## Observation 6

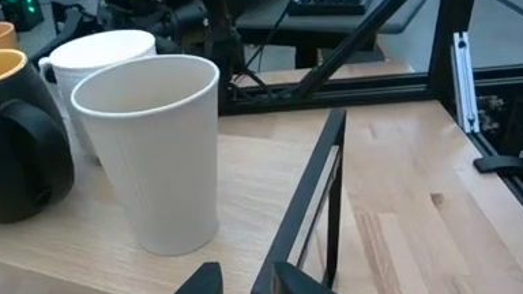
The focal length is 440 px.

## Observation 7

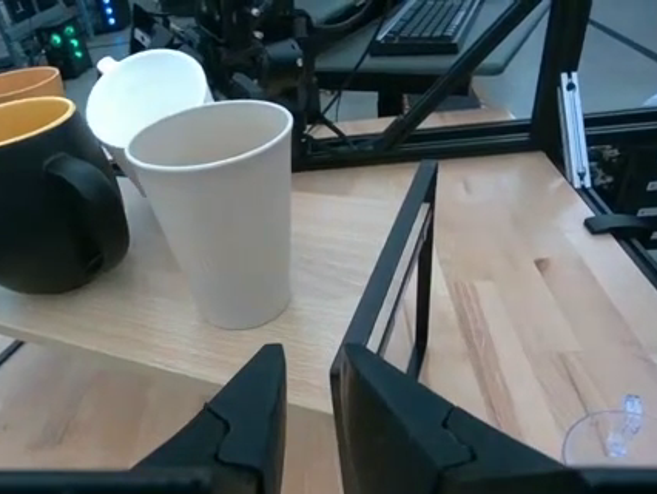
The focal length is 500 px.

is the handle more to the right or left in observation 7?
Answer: left
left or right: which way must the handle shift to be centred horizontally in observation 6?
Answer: right
